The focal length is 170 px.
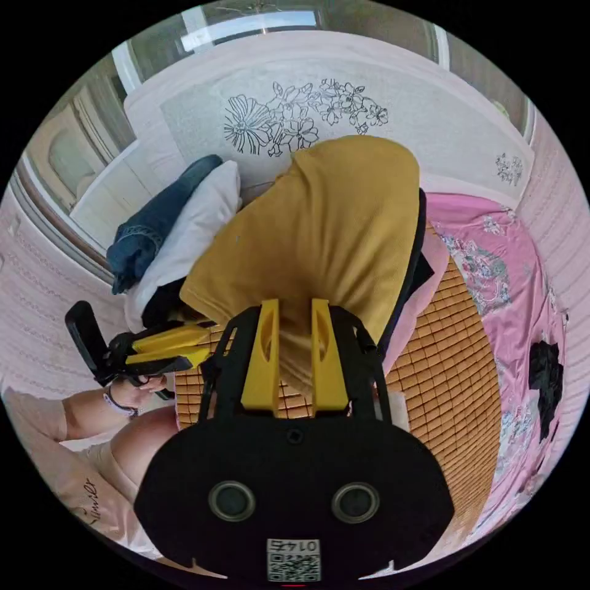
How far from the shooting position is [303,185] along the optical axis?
178mm

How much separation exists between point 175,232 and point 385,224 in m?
0.257

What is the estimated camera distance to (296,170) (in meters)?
0.179

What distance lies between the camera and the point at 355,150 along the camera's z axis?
0.149 m

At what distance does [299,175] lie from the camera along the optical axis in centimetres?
17.8

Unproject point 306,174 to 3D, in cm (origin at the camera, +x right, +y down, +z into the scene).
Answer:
(1.2, -15.0, 17.3)

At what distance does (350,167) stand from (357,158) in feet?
0.057

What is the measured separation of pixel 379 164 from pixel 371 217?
0.239ft

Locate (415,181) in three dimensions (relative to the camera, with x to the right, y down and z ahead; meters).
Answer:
(0.149, -0.150, 0.154)

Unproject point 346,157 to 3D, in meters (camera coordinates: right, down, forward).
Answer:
(0.058, -0.166, 0.153)

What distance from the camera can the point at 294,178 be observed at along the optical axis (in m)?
0.180

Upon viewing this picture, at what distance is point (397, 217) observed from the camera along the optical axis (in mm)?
158

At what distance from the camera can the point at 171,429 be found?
0.953 feet

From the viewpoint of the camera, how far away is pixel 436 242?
23.9 cm

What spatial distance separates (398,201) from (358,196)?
48 millimetres

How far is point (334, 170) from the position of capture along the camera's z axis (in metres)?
0.162
